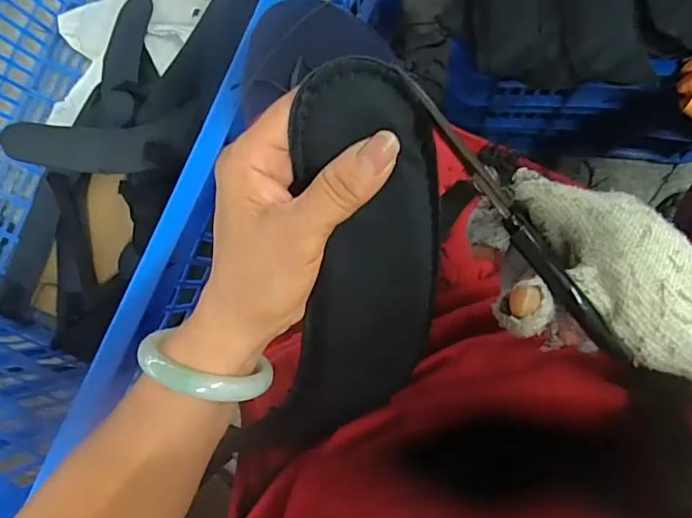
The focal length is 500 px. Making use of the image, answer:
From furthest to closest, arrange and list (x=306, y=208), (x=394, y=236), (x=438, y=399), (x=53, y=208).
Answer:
(x=53, y=208)
(x=438, y=399)
(x=394, y=236)
(x=306, y=208)

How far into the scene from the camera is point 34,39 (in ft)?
2.94

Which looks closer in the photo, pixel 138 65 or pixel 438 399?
pixel 438 399

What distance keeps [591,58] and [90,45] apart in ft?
2.72

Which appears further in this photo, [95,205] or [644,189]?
[95,205]

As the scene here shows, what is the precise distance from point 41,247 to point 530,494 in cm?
88.8

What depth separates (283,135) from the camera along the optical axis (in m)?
0.22

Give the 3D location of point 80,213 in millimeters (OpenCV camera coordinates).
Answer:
(-456, -78, 860)

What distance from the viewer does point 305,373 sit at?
0.29 metres

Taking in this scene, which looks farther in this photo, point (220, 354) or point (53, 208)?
point (53, 208)

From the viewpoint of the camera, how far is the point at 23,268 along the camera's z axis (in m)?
0.87

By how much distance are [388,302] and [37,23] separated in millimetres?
957

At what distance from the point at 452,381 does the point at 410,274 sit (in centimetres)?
9.6

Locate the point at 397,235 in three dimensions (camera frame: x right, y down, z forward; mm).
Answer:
(24, -11, 234)

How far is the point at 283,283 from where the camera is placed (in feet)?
0.70

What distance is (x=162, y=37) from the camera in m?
0.86

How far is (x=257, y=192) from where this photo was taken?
218 millimetres

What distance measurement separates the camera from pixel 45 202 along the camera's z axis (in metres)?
0.86

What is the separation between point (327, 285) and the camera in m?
0.24

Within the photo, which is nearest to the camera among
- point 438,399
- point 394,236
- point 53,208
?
point 394,236

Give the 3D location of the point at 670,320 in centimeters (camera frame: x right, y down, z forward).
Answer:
(14.7, 2.8, 22.7)

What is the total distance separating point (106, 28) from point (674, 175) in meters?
0.97

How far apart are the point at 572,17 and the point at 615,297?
34.8 centimetres
